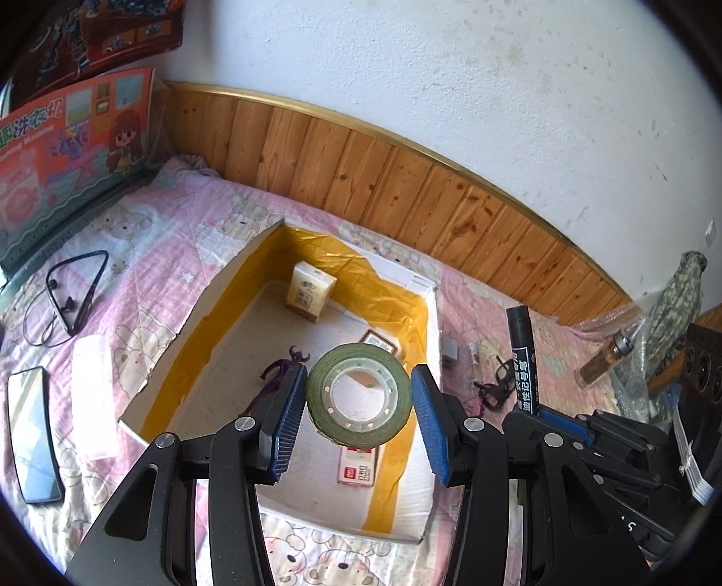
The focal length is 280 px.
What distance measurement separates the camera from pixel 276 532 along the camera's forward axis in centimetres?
19.2

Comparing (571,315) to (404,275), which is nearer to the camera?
(404,275)

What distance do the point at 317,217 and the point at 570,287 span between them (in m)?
0.719

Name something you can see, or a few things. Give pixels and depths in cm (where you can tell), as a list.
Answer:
- red-labelled box (358,467): 25.9 cm
- bottle (605,361)
- phone (34,433)
- white case (93,397)
- open cardboard box (212,289): 23.6 cm
- small tin (379,341)

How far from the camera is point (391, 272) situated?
0.362 metres

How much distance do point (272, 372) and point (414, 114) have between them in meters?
0.522

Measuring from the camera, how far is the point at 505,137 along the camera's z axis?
447 millimetres

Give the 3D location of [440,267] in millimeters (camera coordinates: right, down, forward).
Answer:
(193, -73, 623)

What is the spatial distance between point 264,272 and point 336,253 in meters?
0.104

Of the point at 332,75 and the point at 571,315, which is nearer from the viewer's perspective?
the point at 332,75

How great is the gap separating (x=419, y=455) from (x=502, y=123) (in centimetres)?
59.2

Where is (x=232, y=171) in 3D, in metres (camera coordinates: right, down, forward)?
(-0.304, -0.309, 0.579)

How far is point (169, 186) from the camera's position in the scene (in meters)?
0.493

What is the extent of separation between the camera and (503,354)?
503 mm

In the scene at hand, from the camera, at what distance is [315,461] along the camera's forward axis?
0.263 metres

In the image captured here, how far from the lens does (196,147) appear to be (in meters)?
0.537

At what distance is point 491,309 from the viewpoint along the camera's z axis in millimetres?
600

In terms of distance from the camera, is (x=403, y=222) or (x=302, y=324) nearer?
(x=302, y=324)
